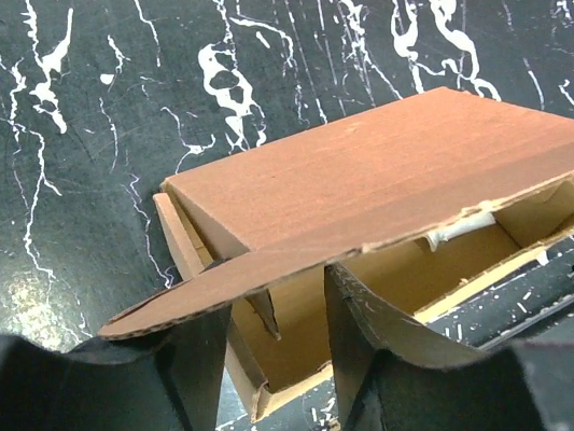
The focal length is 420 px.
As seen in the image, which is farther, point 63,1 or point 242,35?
point 242,35

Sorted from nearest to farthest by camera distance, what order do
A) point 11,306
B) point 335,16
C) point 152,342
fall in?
point 152,342 → point 11,306 → point 335,16

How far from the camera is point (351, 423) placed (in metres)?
0.091

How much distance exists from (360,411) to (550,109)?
12.80 inches

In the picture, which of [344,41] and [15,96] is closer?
[15,96]

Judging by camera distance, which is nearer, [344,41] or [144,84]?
[144,84]

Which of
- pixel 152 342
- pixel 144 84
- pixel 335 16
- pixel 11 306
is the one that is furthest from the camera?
pixel 335 16

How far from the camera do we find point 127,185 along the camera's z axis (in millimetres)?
218

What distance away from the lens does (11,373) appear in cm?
3.3

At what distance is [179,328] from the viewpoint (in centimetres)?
8.4

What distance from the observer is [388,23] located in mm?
276

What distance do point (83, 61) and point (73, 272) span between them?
10.8 centimetres

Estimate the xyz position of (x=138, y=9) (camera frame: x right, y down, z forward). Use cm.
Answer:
(-8.0, -11.1, 22.4)

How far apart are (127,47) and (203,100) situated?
0.047 m

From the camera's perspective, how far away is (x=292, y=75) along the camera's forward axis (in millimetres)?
251

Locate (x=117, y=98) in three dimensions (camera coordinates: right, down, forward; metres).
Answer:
(-0.089, -0.061, 0.218)

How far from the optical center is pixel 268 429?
0.237m

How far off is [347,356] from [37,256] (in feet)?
0.565

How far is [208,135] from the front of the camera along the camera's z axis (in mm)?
233

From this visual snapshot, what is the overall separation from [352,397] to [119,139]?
18.1cm

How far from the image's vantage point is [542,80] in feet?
1.044

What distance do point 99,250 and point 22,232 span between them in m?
0.036

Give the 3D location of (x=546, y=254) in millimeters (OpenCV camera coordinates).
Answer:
(193, 29, 312)
